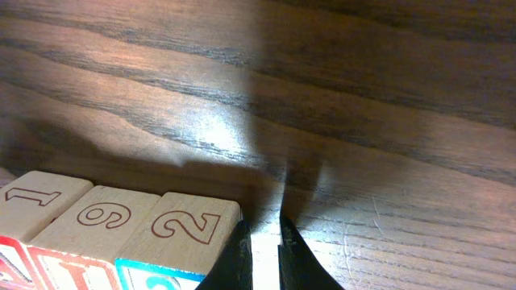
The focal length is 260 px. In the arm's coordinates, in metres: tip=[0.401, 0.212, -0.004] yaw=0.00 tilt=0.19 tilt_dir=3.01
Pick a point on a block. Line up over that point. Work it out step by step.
Block: at (171, 250)
Spot straight below the gripper: (257, 231)
Offset right in the image ≈ -0.021 m
Offset up in the image ≈ 0.011 m, after correcting for the viewing angle (in raw pixels, the point is below the landing spot)
Image right, in the arm's axes = (cos(yaw), sin(yaw)) = (cos(0.00), sin(0.00)) = (1.000, 0.000)
Image up, in the arm's axes = (-sin(yaw), cos(yaw)) = (0.000, 1.000)
Move = offset right · image right + offset up · image up = -0.021 · (1.000, 0.000) + 0.011 · (0.000, 1.000) = (-0.021, 0.011) m
New position = tip + move = (0.401, 0.212) + (-0.021, 0.011) = (0.380, 0.223) m
Length of the move = √((-0.021)² + 0.011²) = 0.024 m
Lined up to begin with (within 0.02 m)? 0.024 ≥ 0.02, so no
